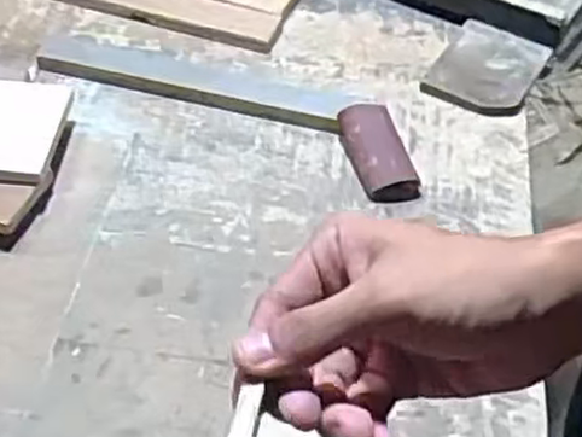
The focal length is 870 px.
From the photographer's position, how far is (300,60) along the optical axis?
100.8 cm

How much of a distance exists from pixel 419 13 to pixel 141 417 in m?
0.608

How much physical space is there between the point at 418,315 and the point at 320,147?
0.621 metres

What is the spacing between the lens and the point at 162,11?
3.425ft

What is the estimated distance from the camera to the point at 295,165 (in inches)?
35.71

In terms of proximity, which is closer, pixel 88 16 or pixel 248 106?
pixel 248 106

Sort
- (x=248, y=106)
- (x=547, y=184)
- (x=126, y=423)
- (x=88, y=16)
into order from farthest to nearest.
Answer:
(x=547, y=184) > (x=88, y=16) > (x=248, y=106) > (x=126, y=423)

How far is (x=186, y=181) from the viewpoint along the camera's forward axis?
0.885 meters

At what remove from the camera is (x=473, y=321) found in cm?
31.8

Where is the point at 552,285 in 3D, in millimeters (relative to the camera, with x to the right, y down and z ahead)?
(96, 25, 327)

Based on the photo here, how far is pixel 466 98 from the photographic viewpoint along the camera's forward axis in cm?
96.5

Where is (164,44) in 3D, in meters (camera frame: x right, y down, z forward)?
(-0.149, -0.206, 1.018)

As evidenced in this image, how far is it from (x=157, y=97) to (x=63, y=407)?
1.237 feet

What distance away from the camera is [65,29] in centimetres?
103.3

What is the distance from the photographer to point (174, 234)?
836 millimetres

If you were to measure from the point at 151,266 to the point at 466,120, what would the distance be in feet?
1.234

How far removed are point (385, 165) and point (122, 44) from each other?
36.3 cm

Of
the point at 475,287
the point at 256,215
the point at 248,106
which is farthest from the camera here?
the point at 248,106

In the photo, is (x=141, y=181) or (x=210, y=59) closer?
(x=141, y=181)

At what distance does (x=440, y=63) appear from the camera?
994 mm

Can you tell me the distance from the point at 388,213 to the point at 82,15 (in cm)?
46.2

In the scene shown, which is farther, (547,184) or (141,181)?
(547,184)

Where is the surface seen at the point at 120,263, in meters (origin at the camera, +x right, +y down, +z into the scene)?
(-0.159, 0.042, 0.814)
